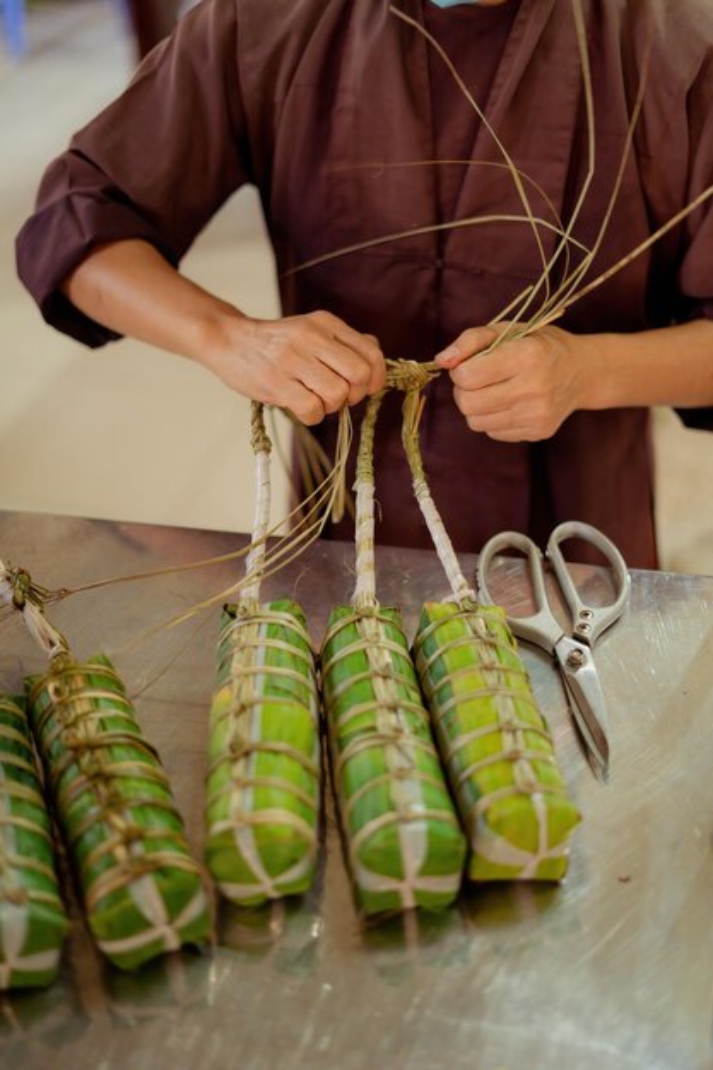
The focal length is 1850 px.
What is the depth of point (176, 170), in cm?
159.8
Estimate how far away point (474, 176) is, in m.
1.541
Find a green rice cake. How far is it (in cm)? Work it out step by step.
Position in the image: (117, 816)
Edges: (62, 655), (161, 952)
Size in pixels = √((161 - 62)² + (952 - 655)²) = 313 px
True size ≈ 19.6 cm
Depth = focal length · true size / size in pixels = 1850 · 19.6 / 313 = 115.8 cm
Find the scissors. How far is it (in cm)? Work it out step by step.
Position in the image: (580, 623)
Edges: (549, 537), (604, 776)
Size in pixels = √((604 - 549)² + (776 - 537)²) = 245 px
True size ≈ 18.3 cm
Depth = focal length · true size / size in pixels = 1850 · 18.3 / 245 = 138.2 cm
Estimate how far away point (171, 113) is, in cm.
157.4
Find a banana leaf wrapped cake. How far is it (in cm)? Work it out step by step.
Position in the image: (486, 711)
Edges: (414, 373), (532, 875)
Size in pixels = √((532 - 414)² + (875 - 373)²) = 516 px
True size ≈ 33.2 cm
Depth = focal length · true size / size in pixels = 1850 · 33.2 / 516 = 119.0 cm
